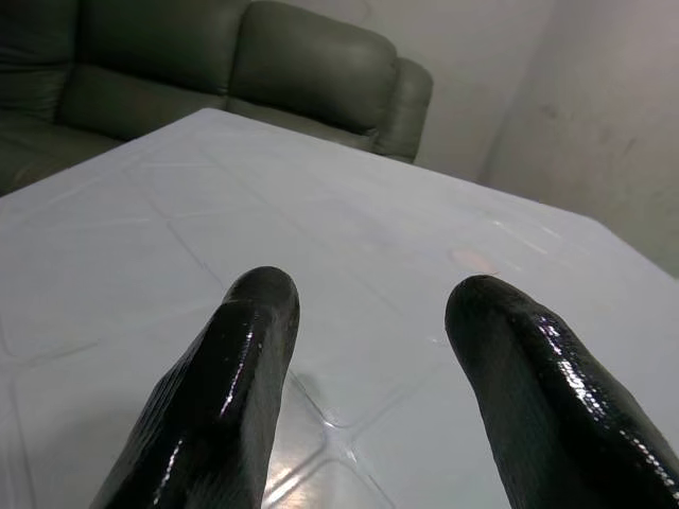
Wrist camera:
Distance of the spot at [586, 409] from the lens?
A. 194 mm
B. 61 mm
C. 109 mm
B
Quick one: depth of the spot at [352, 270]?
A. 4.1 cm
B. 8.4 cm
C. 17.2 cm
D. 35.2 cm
D
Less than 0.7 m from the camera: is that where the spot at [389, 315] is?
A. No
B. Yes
B
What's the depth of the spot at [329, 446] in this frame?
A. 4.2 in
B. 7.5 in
B
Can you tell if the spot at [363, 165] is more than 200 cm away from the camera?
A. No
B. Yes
A
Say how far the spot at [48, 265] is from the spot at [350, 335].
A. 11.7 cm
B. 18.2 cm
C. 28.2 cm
B
